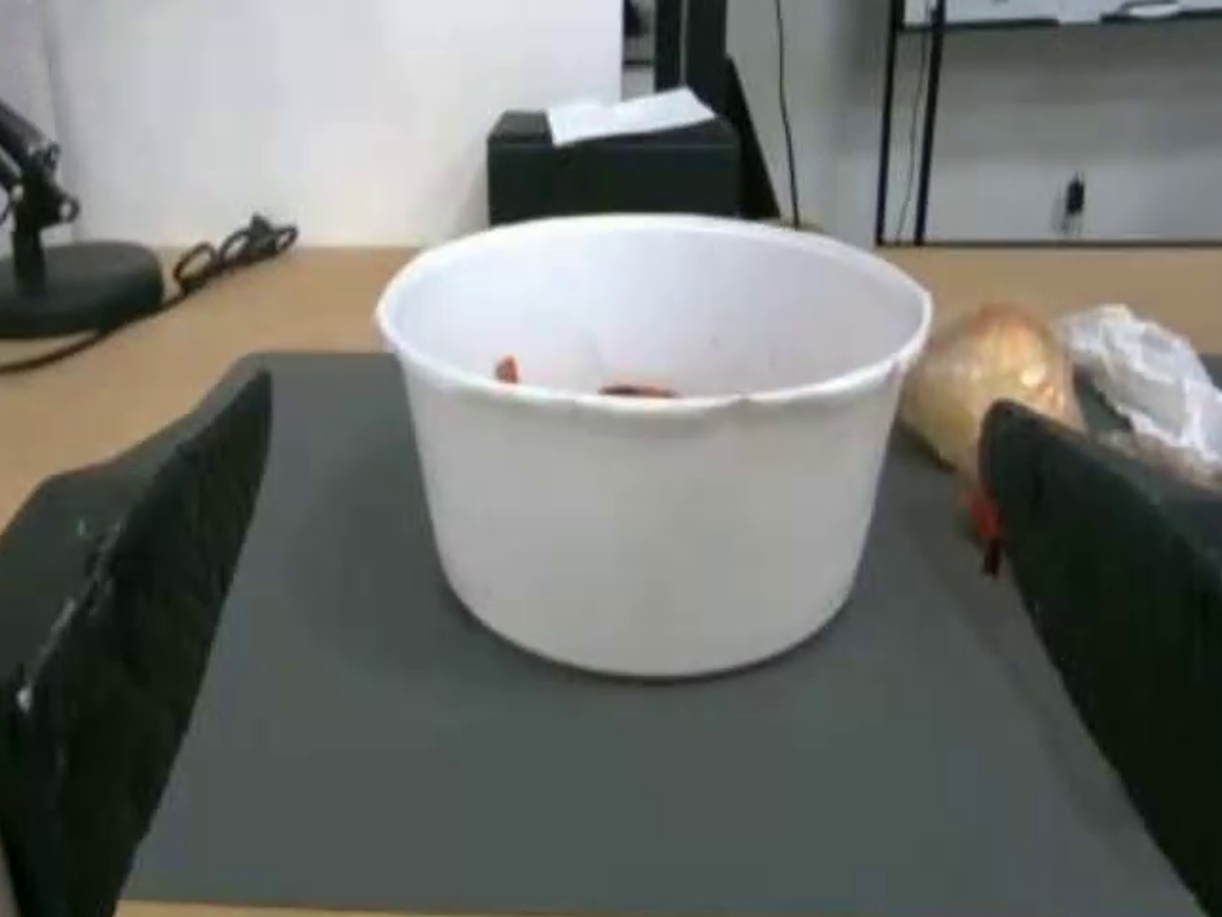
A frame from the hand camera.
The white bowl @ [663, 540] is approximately 18.1 cm in width.
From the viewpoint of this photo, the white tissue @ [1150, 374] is 55.1 cm away.
